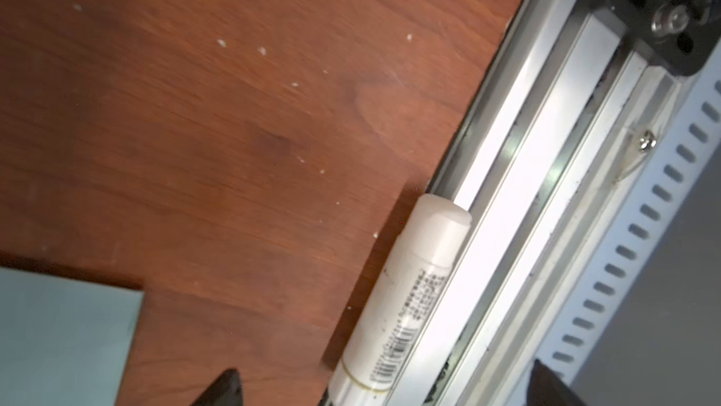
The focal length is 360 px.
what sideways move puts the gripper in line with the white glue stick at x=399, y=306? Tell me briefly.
6 millimeters to the right, roughly.

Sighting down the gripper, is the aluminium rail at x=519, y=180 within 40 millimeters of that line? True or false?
False.

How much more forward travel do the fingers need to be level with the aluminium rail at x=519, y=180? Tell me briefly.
89 millimeters more.

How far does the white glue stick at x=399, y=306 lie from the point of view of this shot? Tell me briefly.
Roughly 143 millimeters from the viewpoint.

